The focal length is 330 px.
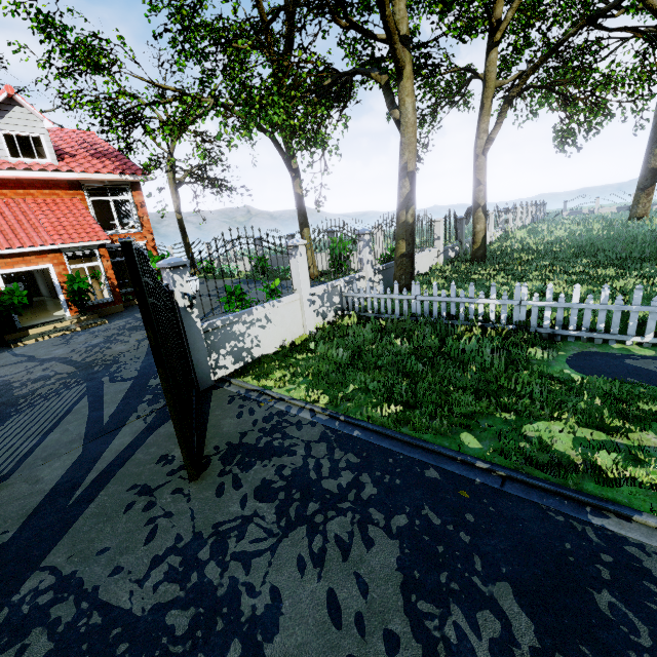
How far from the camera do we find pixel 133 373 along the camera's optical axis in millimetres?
7895

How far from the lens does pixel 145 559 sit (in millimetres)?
3178

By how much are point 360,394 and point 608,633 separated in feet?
12.9

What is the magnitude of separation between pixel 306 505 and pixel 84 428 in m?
4.48

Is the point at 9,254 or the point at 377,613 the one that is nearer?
the point at 377,613

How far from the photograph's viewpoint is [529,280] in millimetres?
10453

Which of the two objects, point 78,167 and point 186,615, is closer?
point 186,615

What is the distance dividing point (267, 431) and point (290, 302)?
13.6 feet

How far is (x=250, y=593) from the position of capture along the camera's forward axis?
9.10 ft

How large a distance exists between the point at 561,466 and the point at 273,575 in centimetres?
330

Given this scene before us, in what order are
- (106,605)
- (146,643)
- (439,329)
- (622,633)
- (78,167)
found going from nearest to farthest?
(622,633)
(146,643)
(106,605)
(439,329)
(78,167)

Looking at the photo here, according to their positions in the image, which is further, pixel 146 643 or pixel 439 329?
pixel 439 329

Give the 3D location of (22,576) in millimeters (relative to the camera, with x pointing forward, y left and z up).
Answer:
(3150, 2939, -2378)

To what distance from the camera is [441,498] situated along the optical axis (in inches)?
138

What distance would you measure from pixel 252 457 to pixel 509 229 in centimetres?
2849

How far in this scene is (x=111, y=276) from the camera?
15227 millimetres

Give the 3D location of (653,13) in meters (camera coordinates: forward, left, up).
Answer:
(19.78, -19.56, 18.95)

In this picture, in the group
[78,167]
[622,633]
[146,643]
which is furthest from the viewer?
[78,167]

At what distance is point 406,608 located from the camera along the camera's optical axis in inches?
100

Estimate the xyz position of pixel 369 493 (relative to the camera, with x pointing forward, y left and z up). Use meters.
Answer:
(3.66, -0.45, -1.84)

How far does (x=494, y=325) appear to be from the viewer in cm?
760

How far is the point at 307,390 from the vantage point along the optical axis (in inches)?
244

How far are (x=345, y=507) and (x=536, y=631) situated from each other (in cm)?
177
